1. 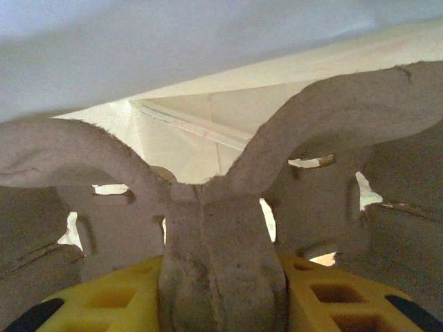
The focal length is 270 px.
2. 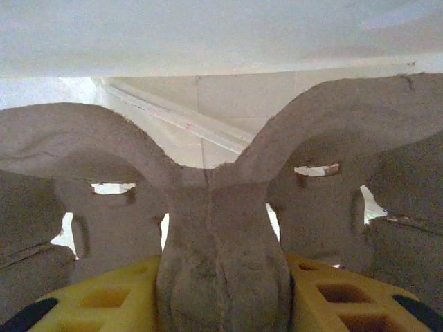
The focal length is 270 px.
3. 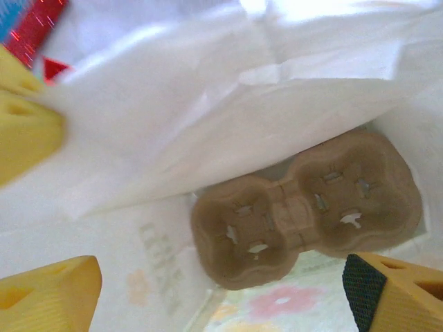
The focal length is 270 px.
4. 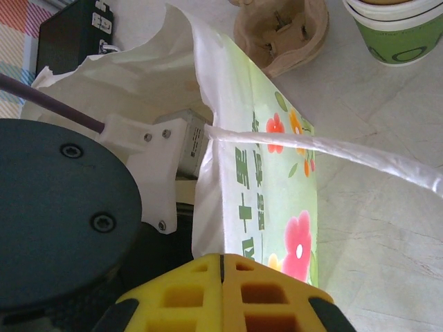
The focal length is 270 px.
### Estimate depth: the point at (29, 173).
7.2 cm.

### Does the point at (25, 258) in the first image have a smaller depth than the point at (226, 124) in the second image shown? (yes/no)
Yes.

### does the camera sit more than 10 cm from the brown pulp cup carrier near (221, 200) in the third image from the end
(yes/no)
No.

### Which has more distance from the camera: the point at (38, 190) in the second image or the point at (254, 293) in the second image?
The point at (38, 190) in the second image.

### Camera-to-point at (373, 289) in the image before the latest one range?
7.7 cm.

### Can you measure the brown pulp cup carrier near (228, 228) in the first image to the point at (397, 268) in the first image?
8.7 cm.

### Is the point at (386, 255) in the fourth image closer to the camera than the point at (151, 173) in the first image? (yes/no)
No.

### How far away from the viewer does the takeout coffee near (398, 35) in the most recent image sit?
21.3 cm.

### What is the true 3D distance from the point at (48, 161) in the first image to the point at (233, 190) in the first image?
4.9 cm.

